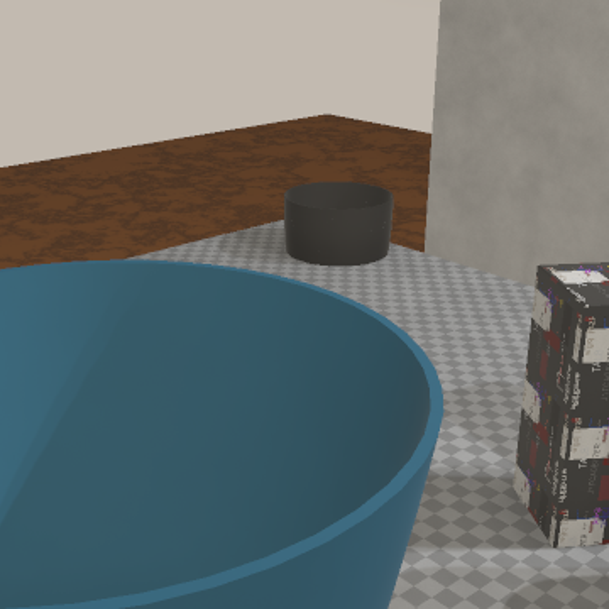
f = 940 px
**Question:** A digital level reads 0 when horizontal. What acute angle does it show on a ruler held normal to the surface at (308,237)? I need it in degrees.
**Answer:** About 3 deg

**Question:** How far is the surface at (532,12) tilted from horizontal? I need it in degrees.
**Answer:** About 90 deg

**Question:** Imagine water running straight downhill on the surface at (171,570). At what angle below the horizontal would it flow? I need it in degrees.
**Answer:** About 78 deg

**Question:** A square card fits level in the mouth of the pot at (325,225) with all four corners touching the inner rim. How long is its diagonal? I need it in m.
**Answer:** About 0.107 metres

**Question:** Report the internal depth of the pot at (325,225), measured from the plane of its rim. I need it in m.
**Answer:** About 0.050 metres

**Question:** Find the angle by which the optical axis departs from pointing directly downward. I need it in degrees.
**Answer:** About 69 deg

